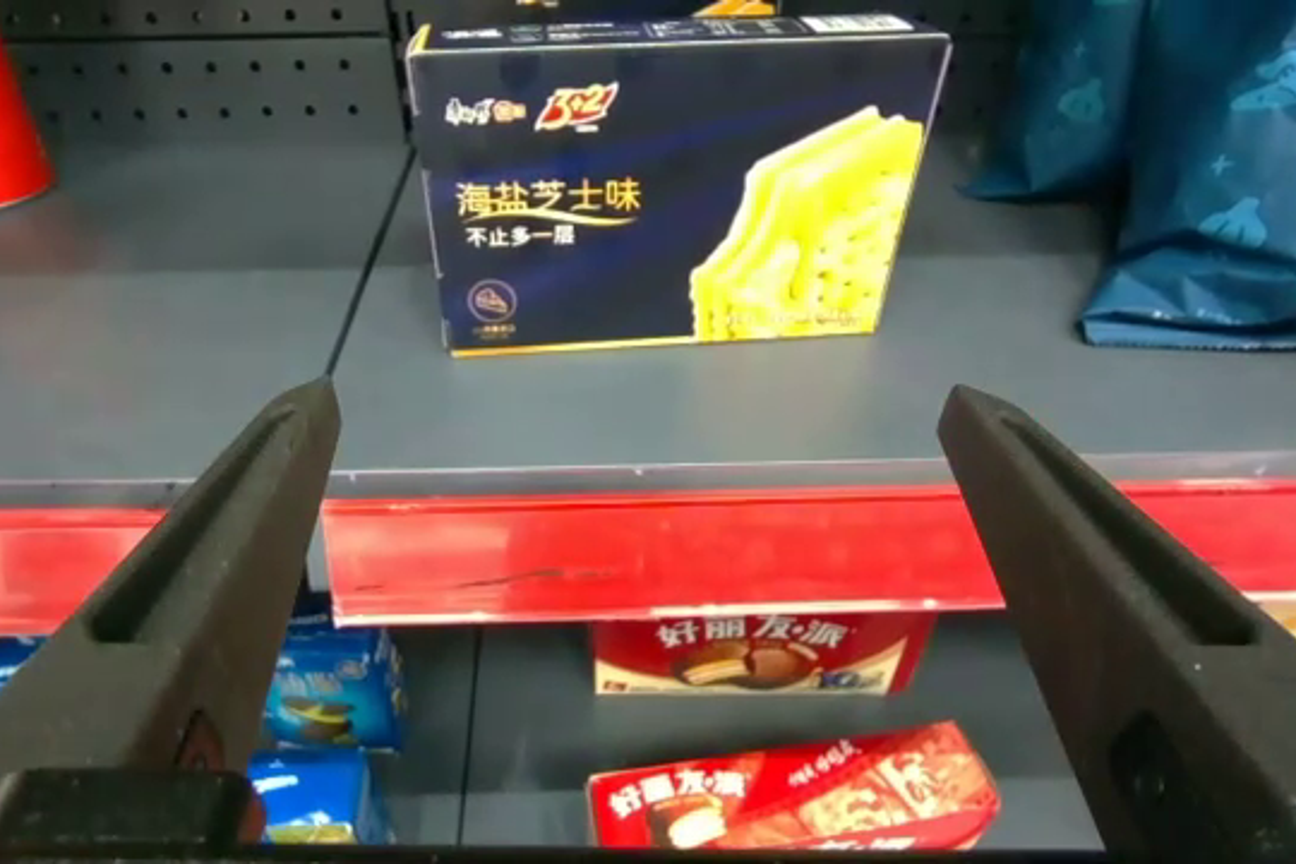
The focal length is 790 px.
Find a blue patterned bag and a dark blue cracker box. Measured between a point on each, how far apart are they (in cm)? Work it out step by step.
Blue patterned bag: pixel (1230, 277), depth ≈ 26.5 cm
Dark blue cracker box: pixel (670, 159), depth ≈ 24.2 cm
Offset across the image ≈ 19.6 cm
Depth offset = 26.5 - 24.2 = 2.3 cm
Total distance = √(offset across the image² + depth offset²) = √(19.6² + 2.3²) = 19.7 cm
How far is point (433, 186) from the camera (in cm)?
24.2
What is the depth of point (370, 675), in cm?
53.2
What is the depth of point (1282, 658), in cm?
7.4
